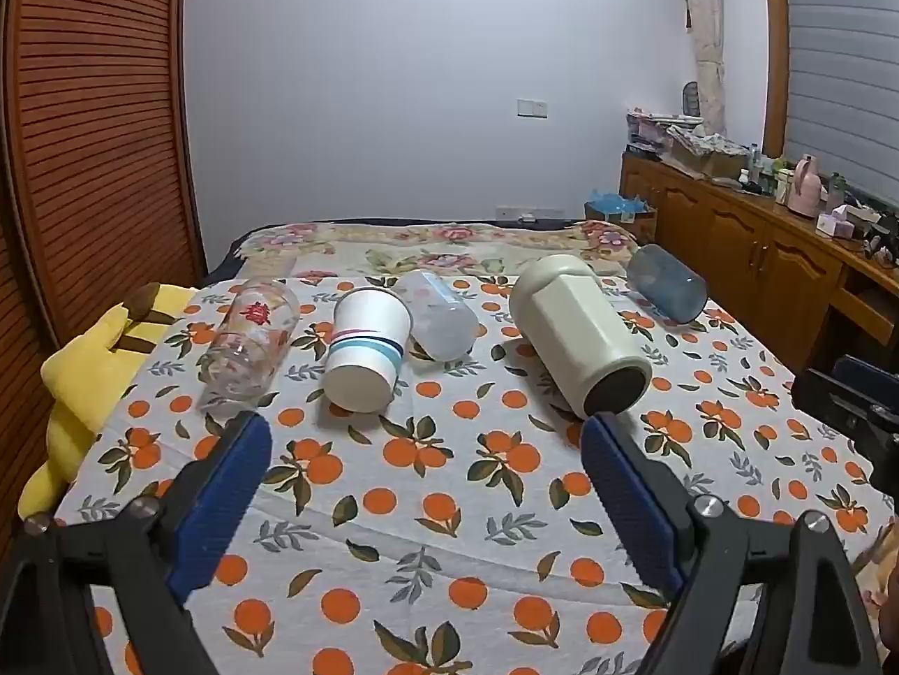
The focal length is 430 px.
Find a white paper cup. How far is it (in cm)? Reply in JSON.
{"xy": [367, 351], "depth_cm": 30.3}
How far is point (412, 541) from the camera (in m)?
0.22
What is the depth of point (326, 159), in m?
2.11
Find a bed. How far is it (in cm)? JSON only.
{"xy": [432, 506], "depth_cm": 24.3}
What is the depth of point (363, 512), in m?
0.24
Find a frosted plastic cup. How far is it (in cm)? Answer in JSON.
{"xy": [440, 318], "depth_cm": 36.3}
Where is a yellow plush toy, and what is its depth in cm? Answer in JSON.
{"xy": [83, 381], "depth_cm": 40.8}
